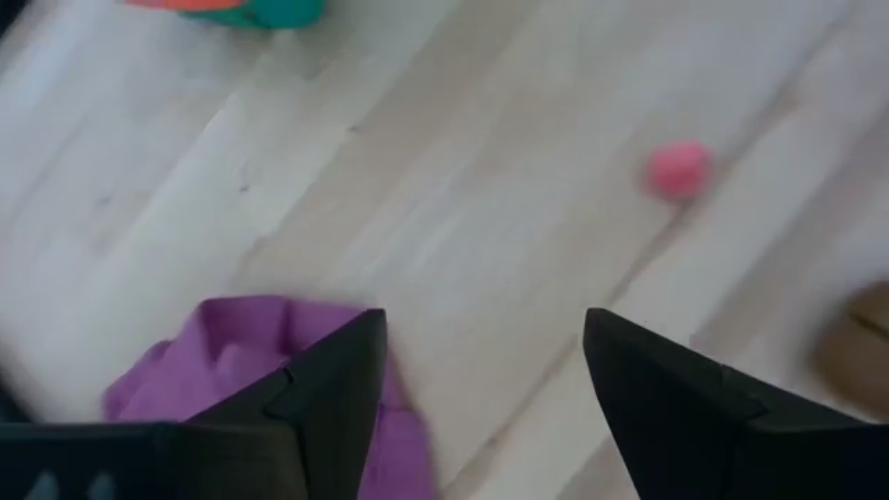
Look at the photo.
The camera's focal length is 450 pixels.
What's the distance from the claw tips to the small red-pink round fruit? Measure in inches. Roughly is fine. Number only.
7
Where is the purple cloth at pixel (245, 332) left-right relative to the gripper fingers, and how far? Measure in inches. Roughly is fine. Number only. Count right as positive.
-5
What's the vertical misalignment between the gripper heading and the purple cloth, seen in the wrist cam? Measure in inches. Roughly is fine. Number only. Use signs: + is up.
-3
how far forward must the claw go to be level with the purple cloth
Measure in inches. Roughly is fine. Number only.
5
